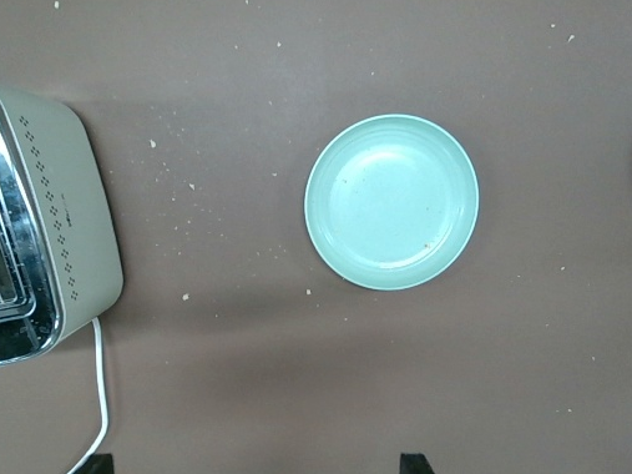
**Question:** If only the left half of the picture were kept, would the toaster be cropped out?
**Answer:** No.

**Question:** Would pulling the toaster to the right bring it closer to the centre of the photo?
**Answer:** Yes.

